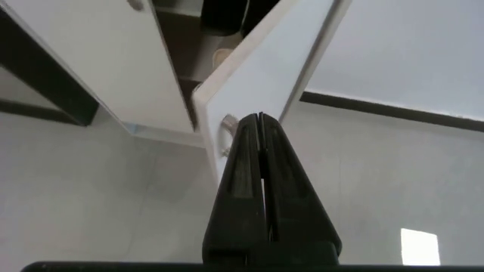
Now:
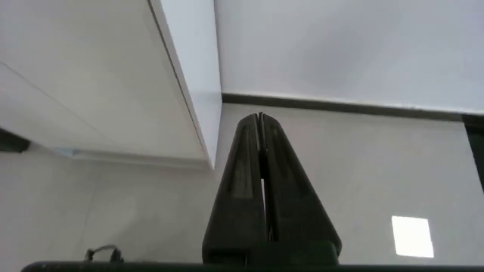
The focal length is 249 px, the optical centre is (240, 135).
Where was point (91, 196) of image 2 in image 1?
[152, 173]
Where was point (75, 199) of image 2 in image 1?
[136, 174]
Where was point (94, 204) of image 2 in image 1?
[155, 181]
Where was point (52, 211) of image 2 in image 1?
[115, 184]
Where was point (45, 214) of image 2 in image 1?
[109, 186]
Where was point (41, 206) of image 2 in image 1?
[105, 178]
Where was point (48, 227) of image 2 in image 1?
[112, 199]
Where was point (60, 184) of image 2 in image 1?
[122, 160]
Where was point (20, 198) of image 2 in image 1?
[86, 169]
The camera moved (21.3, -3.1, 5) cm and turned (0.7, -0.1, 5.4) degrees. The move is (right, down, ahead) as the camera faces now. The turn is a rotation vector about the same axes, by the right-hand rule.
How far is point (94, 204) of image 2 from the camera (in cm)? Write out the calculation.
In image 1: (155, 181)
Lens distortion: small
Without the rotation = (155, 181) rotated by (-0.7, 0.1, -5.4) degrees = (160, 192)
Shift in x = 160 - 94 = 66 px
Pixels from centre = 160 - 240 = -80 px
Depth = (focal length * move right - pixels from centre * move ahead) / shift = (249 * 21.3 - (-80) * 5) / 66 = (5303.7 - (-400)) / 66 = 5703.7 / 66 = 86.4 cm
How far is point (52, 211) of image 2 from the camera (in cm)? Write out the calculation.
In image 1: (115, 184)
Lens distortion: small
Without the rotation = (115, 184) rotated by (-0.7, 0.1, -5.4) degrees = (121, 199)
Shift in x = 121 - 52 = 69 px
Pixels from centre = 121 - 240 = -119 px
Depth = (focal length * move right - pixels from centre * move ahead) / shift = (249 * 21.3 - (-119) * 5) / 69 = (5303.7 - (-595)) / 69 = 5898.7 / 69 = 85.5 cm
